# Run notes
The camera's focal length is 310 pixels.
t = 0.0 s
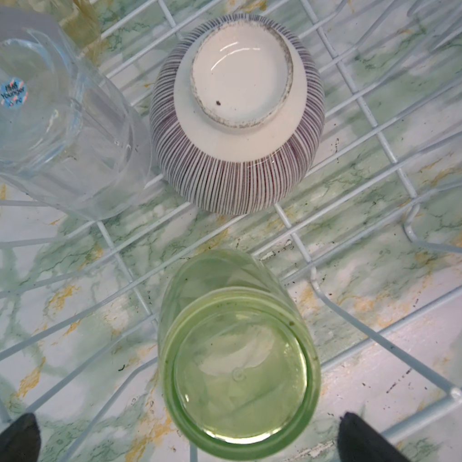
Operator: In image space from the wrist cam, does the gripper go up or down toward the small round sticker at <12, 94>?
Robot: Up
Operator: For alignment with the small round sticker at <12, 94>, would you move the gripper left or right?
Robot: Left
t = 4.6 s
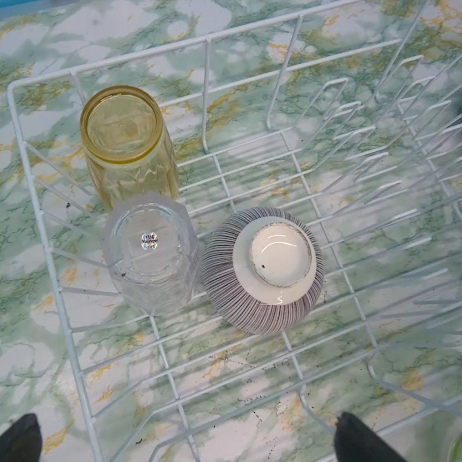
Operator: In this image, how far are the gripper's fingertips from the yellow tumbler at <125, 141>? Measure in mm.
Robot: Approximately 188 mm
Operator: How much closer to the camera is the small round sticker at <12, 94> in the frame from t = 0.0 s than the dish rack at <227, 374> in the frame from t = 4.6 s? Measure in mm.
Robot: 169 mm
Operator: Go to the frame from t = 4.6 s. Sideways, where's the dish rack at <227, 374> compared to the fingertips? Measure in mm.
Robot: Right 43 mm
